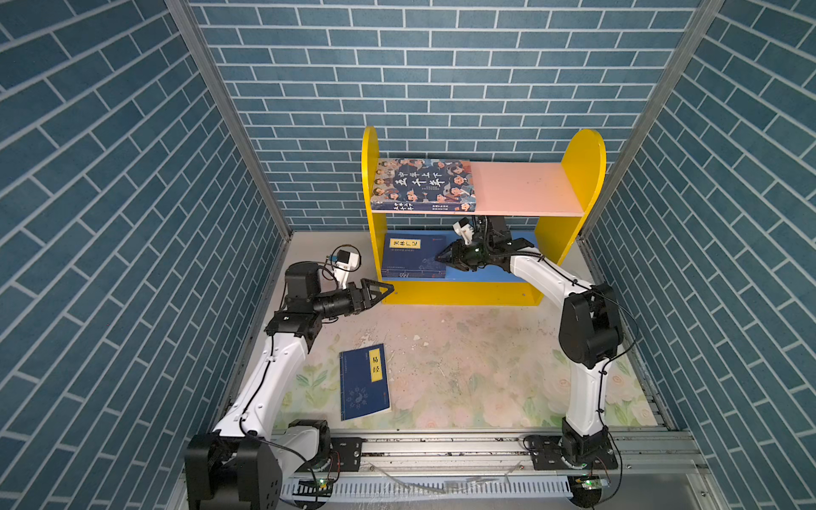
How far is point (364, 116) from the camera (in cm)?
93.6
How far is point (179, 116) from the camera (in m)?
0.74
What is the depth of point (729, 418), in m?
0.68
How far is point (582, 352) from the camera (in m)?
0.54
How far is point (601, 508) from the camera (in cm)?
68.8
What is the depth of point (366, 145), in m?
0.67
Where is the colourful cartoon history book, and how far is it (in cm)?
(400, 184), 73.6 cm
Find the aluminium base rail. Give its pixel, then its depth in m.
(363, 471), 0.734 m
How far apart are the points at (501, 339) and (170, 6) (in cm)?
118.1
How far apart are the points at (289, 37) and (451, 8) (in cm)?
40.5
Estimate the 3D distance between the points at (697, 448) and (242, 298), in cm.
130.7
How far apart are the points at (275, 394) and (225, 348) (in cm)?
55.7
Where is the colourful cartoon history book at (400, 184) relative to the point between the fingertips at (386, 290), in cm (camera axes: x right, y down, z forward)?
3.6, -25.1, -1.9
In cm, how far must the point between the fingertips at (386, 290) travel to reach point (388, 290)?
4.5
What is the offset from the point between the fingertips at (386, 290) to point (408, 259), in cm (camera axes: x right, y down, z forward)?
4.4, -7.5, 17.7
